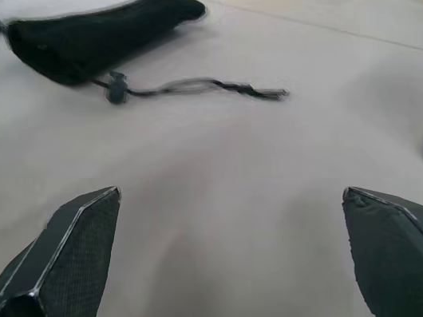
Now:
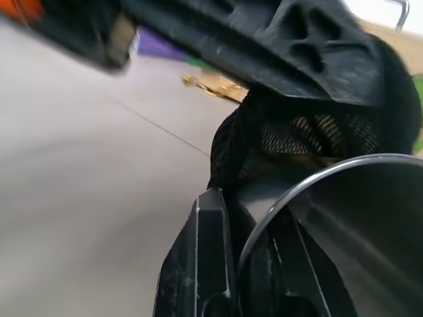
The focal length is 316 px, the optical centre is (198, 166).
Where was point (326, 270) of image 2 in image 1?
out of view
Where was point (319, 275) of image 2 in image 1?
out of view
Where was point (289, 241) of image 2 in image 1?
on the gripper
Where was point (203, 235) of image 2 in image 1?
on the gripper
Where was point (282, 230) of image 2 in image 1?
on the gripper
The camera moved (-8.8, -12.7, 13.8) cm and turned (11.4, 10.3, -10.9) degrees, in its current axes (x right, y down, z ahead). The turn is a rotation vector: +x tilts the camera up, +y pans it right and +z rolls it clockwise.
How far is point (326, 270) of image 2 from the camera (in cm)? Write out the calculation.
Same point in image 1: out of view, so can't triangulate
Depth by eye ≈ 6.0 cm
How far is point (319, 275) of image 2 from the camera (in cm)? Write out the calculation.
Same point in image 1: out of view, so can't triangulate
Depth by eye ≈ 5.9 cm
